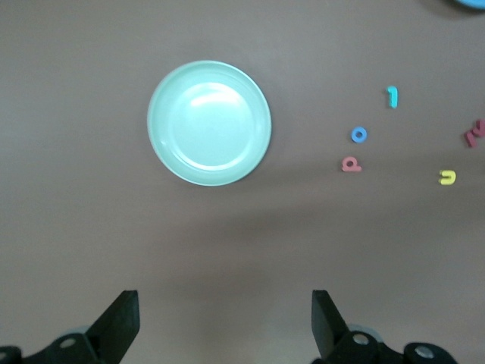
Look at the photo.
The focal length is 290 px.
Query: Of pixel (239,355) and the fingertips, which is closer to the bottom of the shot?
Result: Pixel (239,355).
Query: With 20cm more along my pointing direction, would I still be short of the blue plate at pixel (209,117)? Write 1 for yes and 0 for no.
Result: 1
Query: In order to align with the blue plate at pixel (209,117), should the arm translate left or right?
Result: Left.
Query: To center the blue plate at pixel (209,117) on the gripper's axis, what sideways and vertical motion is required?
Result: Left 4.8cm / up 14.5cm.
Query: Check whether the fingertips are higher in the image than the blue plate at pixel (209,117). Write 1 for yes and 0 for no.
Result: 0.
